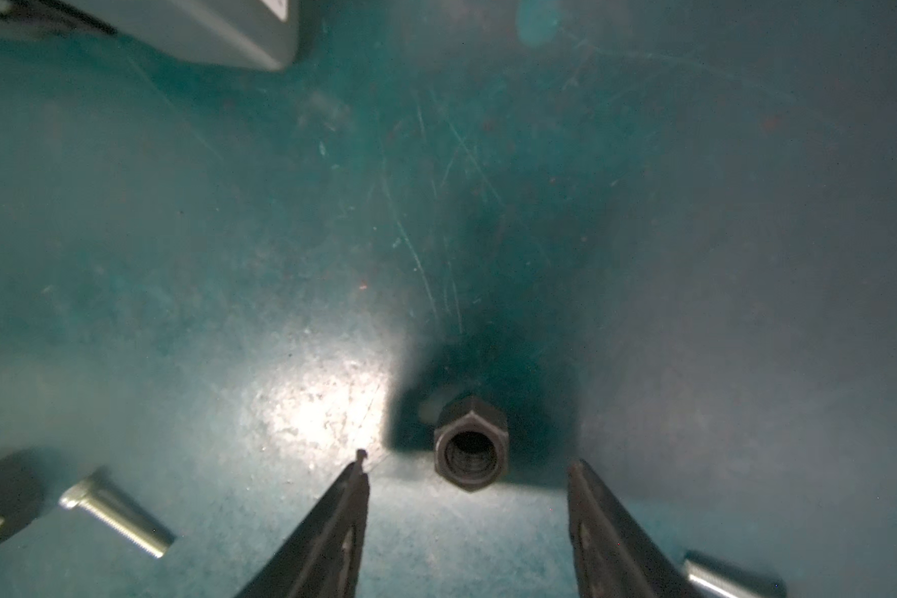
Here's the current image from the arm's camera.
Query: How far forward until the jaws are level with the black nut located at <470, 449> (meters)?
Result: 0.012 meters
